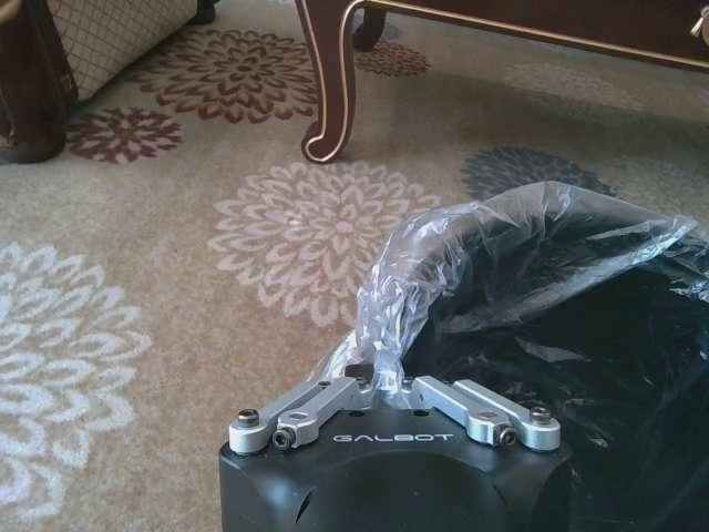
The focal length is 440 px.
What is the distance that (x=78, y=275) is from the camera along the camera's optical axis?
623 mm

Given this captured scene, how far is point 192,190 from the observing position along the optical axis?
0.79 meters

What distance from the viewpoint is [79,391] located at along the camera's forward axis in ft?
1.67

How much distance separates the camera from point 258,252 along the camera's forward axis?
0.71 meters

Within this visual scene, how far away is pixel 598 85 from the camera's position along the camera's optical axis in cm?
148.4

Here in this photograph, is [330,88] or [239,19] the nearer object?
[330,88]

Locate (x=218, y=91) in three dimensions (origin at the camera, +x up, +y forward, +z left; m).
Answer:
(0.446, 1.069, 0.337)

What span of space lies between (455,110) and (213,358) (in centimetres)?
95.0

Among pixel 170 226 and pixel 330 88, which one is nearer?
pixel 170 226

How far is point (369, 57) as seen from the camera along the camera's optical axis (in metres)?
1.37

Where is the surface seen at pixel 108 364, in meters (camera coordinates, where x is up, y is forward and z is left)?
(-0.113, 0.537, 0.307)

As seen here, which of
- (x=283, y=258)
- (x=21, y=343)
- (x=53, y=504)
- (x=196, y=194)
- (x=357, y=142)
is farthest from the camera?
(x=357, y=142)

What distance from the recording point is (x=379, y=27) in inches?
53.64

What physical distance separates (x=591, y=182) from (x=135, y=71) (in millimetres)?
1135

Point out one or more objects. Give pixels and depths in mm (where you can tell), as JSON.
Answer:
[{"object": "curved table leg", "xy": [332, 88], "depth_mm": 800}, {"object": "liner", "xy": [382, 333]}]

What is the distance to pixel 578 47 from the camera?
70.3 centimetres

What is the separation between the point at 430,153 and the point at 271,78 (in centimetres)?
49.1

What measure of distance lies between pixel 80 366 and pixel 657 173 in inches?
50.78
